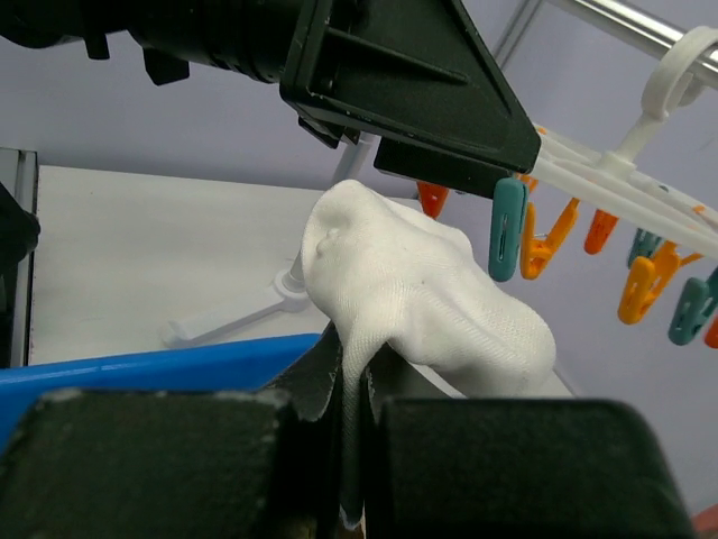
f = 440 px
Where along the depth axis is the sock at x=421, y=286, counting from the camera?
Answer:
The sock at x=421, y=286 lies at roughly 0.108 meters from the camera.
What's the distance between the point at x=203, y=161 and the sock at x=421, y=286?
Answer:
The distance separating the point at x=203, y=161 and the sock at x=421, y=286 is roughly 0.720 meters.
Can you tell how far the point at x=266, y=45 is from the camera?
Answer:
The point at x=266, y=45 is at a depth of 0.196 meters.
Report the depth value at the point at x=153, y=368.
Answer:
As far as I can tell, the point at x=153, y=368 is 0.325 meters from the camera.
